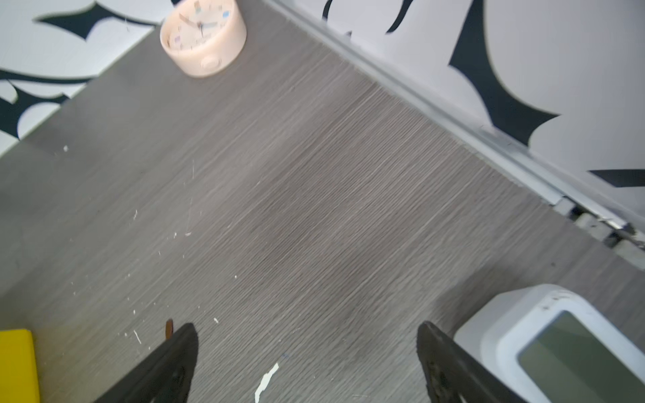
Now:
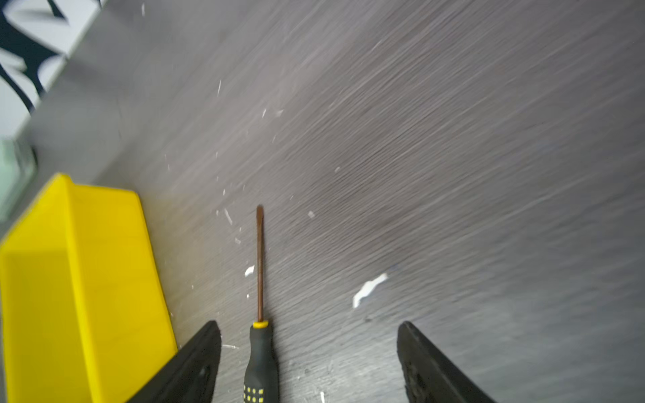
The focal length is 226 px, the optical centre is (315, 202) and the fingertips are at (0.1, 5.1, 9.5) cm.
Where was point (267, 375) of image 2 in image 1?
out of view
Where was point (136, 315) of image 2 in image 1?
out of view
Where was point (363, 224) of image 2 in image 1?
[257, 321]
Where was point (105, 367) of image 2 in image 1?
out of view
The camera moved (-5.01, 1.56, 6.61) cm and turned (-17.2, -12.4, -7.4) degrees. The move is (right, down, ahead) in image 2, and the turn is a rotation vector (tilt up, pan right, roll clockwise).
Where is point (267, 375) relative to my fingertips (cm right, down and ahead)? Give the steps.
In image 1: out of view, so can't triangulate
Depth ≈ 18.3 cm
Right of the camera ≈ -3.9 cm
Down from the camera ≈ 13.1 cm
Offset = (right, down, depth) - fingertips = (-3.9, 13.1, 18.3) - (0.1, 5.1, 9.5) = (-4.0, 8.0, 8.8) cm
If I closed now, would that point be between the fingertips? no
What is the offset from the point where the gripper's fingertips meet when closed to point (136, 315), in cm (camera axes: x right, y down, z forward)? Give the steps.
In image 1: out of view, so can't triangulate
Depth ≈ 23.2 cm
Right of the camera ≈ -18.3 cm
Down from the camera ≈ 10.8 cm
Offset = (right, down, depth) - fingertips = (-18.3, 10.8, 23.2) - (0.1, 5.1, 9.5) = (-18.4, 5.7, 13.7) cm
If I closed now, would that point be between the fingertips? no
